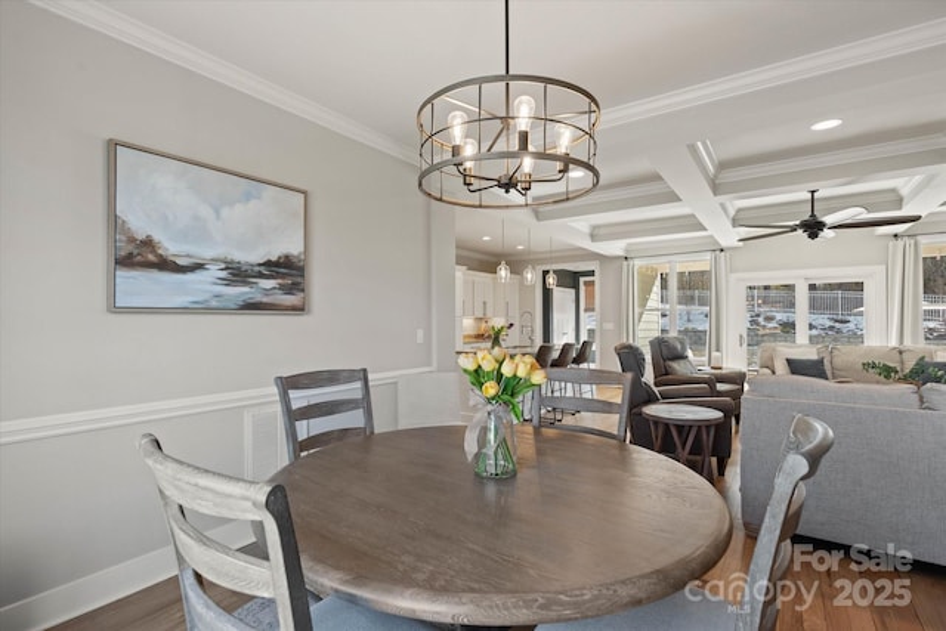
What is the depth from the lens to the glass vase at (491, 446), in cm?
141.7
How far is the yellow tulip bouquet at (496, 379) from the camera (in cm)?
144.1
